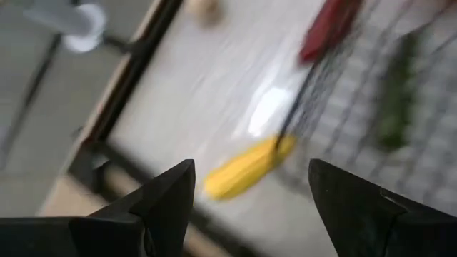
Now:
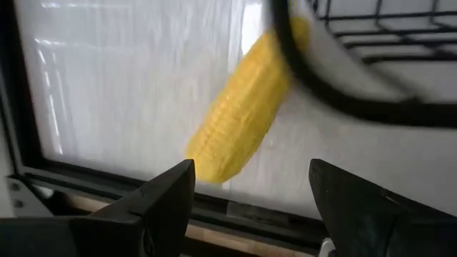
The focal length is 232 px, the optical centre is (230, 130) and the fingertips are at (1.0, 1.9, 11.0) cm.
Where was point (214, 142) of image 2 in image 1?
[227, 177]
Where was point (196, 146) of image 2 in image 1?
[214, 175]
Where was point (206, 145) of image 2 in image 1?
[223, 176]
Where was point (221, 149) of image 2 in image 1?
[229, 182]
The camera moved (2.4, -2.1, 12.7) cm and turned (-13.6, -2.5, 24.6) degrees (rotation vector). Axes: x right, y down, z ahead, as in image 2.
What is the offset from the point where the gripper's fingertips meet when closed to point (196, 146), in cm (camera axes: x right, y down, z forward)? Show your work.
Match in image 1: (214, 175)
Lens distortion: small
Corrected for the turn = (214, 175) rotated by (13.6, 2.5, -24.6) degrees = (232, 121)
Parallax in x = 232 - 196 = 36 px
Pixels from centre = 232 - 230 = 2 px
Depth = (focal length · move right - pixels from centre · move ahead) / parallax = (232 · 2.4 - 2 · 12.7) / 36 = (556.8 - 25.4) / 36 = 531.4 / 36 = 14.8 cm
Right of the camera = (x - centre x) · depth / focal length = (196 - 230) · 14.8 / 232 = -2.2 cm
Down from the camera = (y - centre y) · depth / focal length = (146 - 130) · 14.8 / 232 = 1.0 cm
From the fingertips = (right, down, depth) - fingertips = (-2.2, 1.0, 14.8) - (1.0, 1.9, 11.0) = (-3.2, -0.9, 3.8) cm
Is that point where the fingertips would close? no
